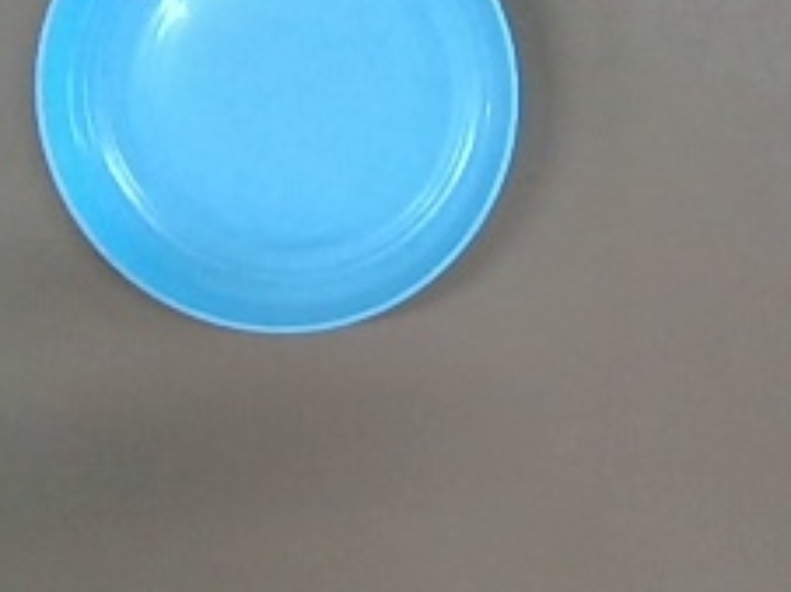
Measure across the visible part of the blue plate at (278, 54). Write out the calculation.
True span ~ 19.7 cm
Edge pixels: (36, 91), (516, 91)
Apparent span = 516 - 36 = 480 px
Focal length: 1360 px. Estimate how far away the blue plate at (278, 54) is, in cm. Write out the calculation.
Distance from the camera = focal length * true span / apparent span = 1360 * 19.7 / 480 = 55.8 cm
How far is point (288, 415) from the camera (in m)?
0.594
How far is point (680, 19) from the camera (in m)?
0.572
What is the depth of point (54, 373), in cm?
59.4
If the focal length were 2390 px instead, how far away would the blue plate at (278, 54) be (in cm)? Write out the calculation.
Distance from the camera = focal length * true span / apparent span = 2390 * 19.7 / 480 = 98.1 cm
